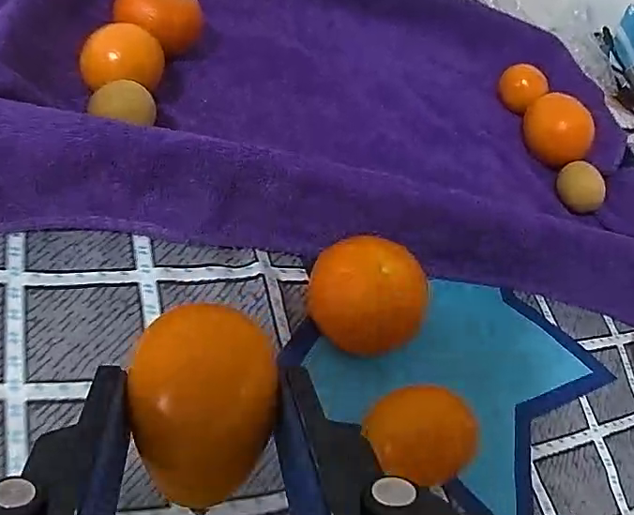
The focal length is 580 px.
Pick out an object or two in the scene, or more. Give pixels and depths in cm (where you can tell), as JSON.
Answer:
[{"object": "brown fruit", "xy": [121, 103]}, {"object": "purple towel", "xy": [353, 148], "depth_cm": 25.1}]

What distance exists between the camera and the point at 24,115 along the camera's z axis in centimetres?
15.1

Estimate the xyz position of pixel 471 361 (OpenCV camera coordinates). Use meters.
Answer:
(0.059, 0.039, 0.209)

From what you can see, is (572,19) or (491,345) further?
(572,19)

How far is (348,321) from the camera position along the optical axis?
0.176 meters

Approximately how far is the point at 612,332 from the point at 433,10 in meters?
0.225

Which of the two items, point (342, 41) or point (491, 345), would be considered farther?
point (342, 41)

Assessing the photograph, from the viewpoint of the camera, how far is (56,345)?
0.155 m

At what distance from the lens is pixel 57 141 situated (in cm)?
15.5

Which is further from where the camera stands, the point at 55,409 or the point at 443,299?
the point at 443,299

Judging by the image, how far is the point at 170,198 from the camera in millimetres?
177

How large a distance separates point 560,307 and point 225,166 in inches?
6.46

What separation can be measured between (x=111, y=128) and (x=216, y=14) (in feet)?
0.511

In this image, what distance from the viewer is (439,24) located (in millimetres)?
351

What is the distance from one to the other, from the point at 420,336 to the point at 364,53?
0.179 meters

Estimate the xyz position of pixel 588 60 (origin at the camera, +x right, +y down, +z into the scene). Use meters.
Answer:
(0.244, -0.164, 0.443)

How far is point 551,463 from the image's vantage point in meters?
0.193

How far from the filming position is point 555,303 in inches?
9.68
